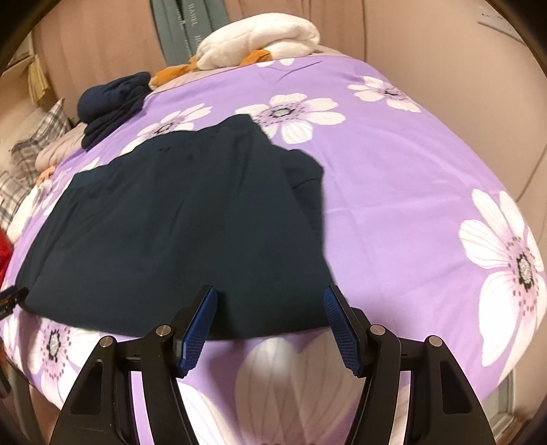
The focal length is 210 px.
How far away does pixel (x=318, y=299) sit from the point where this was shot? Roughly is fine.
120 mm
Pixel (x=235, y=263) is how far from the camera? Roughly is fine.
135 mm
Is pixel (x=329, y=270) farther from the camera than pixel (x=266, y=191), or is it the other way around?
Pixel (x=266, y=191)
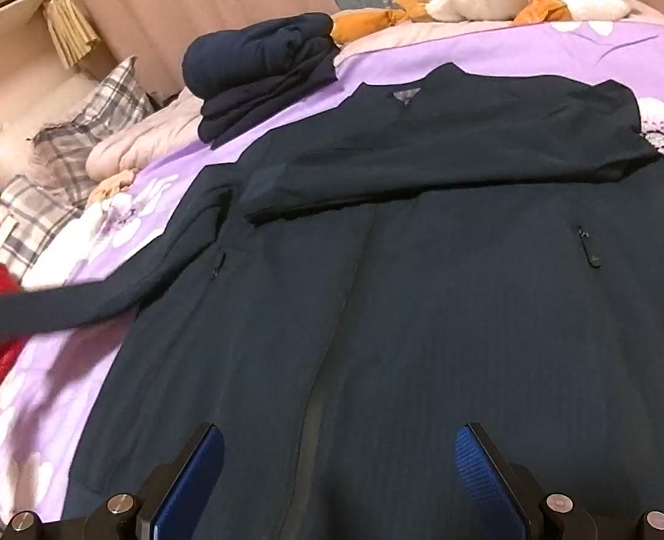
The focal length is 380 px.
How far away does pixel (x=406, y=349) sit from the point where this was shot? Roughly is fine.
199 mm
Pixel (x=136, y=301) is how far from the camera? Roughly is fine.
362 mm
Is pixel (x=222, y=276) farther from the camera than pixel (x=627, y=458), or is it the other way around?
Pixel (x=222, y=276)
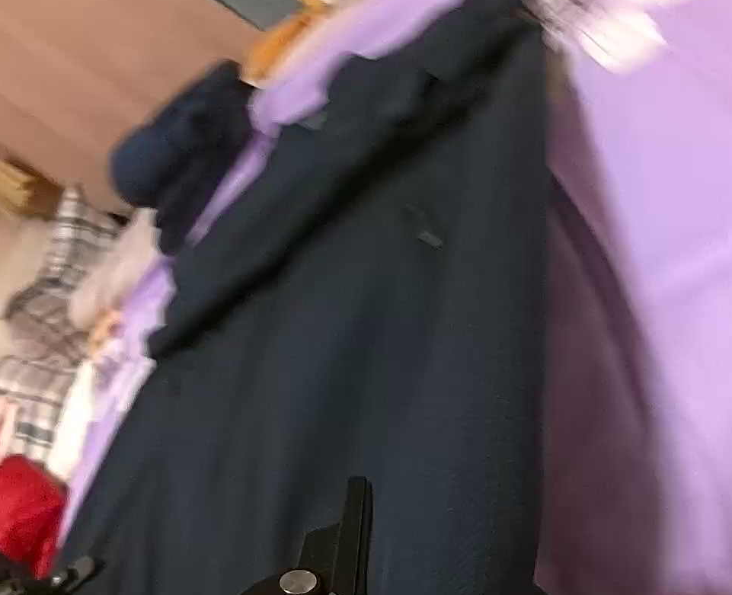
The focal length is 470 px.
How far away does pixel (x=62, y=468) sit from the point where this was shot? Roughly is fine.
734 mm
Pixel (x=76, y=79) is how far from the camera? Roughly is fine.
1276 mm
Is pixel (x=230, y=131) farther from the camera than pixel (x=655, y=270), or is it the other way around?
Pixel (x=230, y=131)
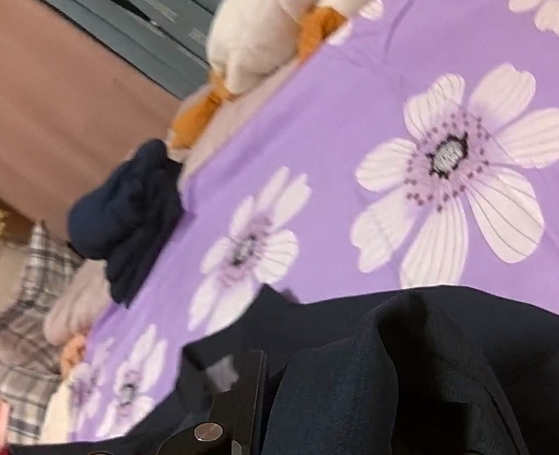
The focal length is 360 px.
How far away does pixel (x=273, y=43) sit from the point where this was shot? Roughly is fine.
647 mm
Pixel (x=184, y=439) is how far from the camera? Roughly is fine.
73 mm
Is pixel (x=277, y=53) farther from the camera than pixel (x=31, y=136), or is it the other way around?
Pixel (x=31, y=136)
